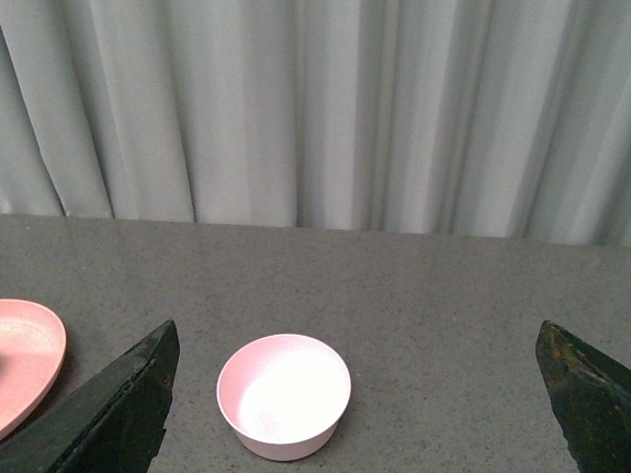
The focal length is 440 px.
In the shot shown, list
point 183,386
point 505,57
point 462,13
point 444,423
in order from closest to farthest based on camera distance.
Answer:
point 444,423 → point 183,386 → point 462,13 → point 505,57

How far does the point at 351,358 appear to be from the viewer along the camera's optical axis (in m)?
0.487

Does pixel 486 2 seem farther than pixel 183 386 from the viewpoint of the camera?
Yes

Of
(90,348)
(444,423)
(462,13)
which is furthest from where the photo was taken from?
(462,13)

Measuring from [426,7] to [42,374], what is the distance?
0.642m

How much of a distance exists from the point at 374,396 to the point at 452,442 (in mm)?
83

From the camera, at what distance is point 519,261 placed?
0.657 m

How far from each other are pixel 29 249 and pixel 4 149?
16.7 centimetres

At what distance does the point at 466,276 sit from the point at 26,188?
72.4cm

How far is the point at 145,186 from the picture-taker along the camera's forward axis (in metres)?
0.705

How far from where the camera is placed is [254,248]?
0.678 metres

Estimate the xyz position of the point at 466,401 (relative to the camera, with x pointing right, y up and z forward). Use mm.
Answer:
(151, -165, 436)

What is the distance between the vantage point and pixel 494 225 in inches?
28.81

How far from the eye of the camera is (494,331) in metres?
0.522

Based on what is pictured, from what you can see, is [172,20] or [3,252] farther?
[3,252]

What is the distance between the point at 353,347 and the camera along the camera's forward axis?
1.643ft

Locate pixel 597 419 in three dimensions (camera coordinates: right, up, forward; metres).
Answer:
(0.053, -0.034, 0.081)

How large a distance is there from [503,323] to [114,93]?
0.605 metres

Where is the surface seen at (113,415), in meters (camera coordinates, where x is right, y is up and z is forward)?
(-0.034, -0.030, 0.073)

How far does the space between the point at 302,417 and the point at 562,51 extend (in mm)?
568

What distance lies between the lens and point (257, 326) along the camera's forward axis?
529mm

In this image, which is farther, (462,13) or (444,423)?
(462,13)

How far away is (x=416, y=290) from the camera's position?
592mm
